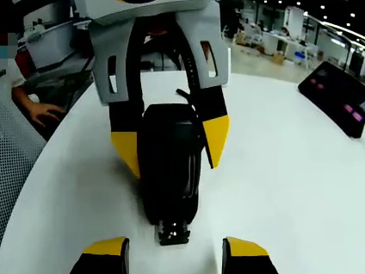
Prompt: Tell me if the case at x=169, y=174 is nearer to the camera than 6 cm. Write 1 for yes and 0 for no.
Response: 0

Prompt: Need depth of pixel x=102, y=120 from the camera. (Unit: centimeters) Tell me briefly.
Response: In this image, the depth of pixel x=102, y=120 is roughly 28.7 cm.

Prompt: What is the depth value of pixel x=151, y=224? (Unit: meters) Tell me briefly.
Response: From the lens, pixel x=151, y=224 is about 0.153 m away.

